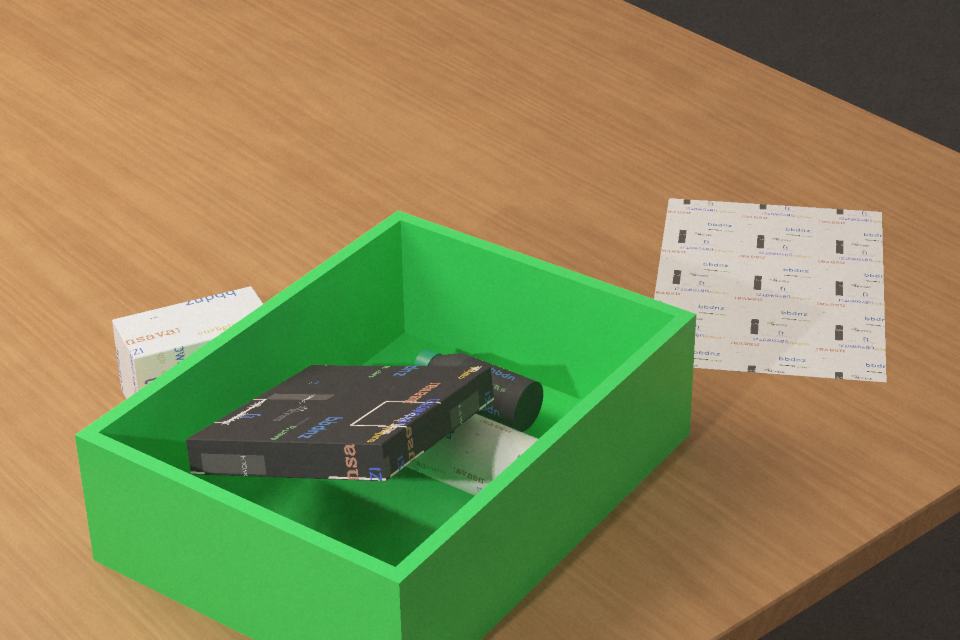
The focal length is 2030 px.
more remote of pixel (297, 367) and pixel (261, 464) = pixel (297, 367)
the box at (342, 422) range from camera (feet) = 4.9
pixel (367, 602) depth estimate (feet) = 4.6
